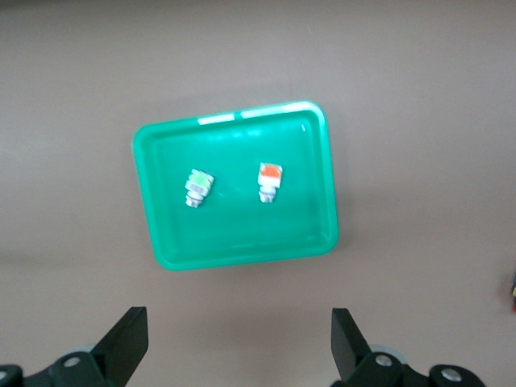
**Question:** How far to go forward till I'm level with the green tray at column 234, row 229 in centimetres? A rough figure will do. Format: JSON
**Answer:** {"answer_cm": 41}

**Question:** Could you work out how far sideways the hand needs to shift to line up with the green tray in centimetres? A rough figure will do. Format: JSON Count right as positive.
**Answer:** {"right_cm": -4}

